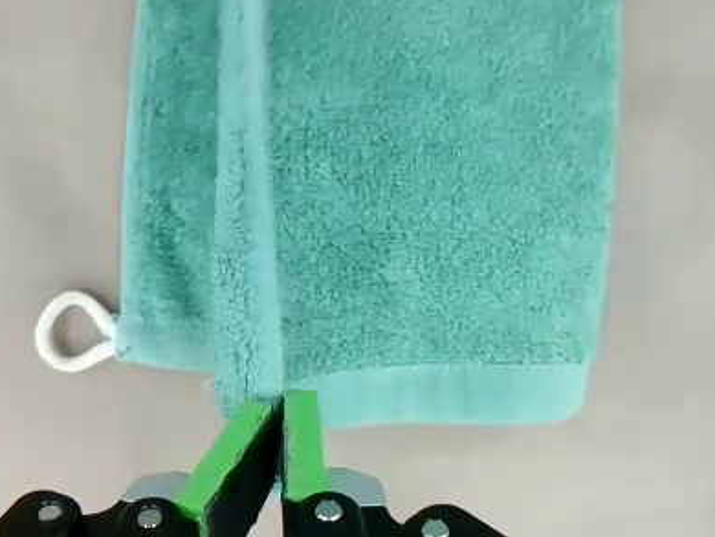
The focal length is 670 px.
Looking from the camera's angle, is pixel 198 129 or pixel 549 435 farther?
pixel 549 435

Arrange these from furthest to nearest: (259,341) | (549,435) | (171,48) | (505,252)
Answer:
(549,435)
(505,252)
(171,48)
(259,341)

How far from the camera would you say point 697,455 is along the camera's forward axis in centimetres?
26.7

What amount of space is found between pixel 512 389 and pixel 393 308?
5.8 centimetres

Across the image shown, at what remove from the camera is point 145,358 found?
0.719ft

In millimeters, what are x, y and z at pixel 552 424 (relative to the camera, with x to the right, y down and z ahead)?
(78, 61, 251)

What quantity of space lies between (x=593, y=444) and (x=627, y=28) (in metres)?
0.16

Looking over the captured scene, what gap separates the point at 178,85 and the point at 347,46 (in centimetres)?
5.5

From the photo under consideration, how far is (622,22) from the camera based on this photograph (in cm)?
22.2

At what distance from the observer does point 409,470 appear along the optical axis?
24.4cm

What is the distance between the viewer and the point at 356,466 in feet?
0.78

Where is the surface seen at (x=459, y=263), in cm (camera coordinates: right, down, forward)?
(3.4, -0.2, 21.8)

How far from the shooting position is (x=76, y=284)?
0.21 meters

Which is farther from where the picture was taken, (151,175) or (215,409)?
(215,409)

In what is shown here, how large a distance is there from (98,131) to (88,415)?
0.337 feet

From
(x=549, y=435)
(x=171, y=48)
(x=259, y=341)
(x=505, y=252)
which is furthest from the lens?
(x=549, y=435)

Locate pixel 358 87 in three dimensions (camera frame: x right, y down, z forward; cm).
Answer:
(0.1, -5.6, 20.2)

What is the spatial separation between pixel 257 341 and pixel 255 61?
8.3 cm

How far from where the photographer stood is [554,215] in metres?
0.22

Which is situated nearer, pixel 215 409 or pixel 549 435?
pixel 215 409

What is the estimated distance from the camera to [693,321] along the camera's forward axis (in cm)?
25.2

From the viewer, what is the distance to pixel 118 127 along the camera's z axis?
0.676 ft

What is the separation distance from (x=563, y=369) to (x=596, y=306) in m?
0.03
